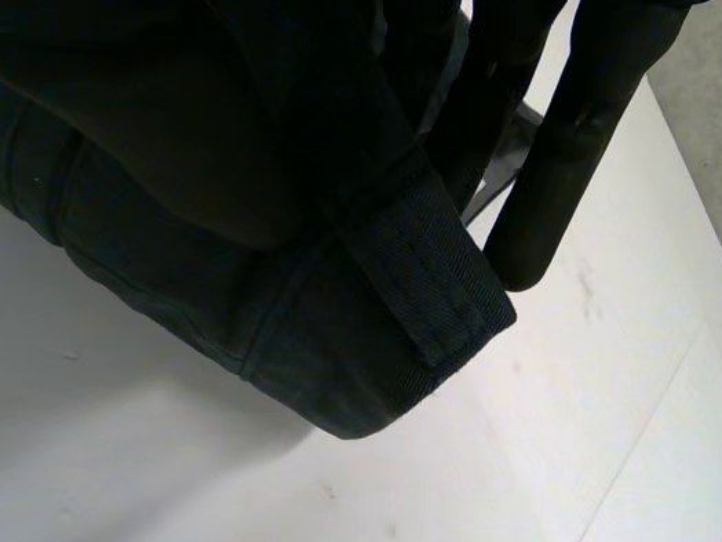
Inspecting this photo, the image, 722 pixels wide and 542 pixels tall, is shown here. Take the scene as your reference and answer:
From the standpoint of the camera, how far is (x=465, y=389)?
0.910ft

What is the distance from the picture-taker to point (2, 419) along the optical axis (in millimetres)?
148

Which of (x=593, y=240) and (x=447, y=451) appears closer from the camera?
(x=447, y=451)

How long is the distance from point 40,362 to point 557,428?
274 mm

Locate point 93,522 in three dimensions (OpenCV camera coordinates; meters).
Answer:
(-0.078, 0.074, 0.155)

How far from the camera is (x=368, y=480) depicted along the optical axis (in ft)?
0.73

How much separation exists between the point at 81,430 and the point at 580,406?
0.958 feet

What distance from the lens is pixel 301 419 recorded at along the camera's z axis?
0.690ft

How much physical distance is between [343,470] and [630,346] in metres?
0.29

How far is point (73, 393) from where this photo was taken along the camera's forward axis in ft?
0.53

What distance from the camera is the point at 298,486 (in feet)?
0.66

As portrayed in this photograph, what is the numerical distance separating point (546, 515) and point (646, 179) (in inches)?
15.39

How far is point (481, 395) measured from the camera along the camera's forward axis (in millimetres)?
285

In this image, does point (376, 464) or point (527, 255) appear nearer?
point (527, 255)

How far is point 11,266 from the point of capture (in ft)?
0.53

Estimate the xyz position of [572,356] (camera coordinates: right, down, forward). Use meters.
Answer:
(0.138, 0.056, 0.356)

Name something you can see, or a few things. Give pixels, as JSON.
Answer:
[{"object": "thick waistband hem", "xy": [425, 276]}]

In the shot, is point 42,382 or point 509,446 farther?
point 509,446
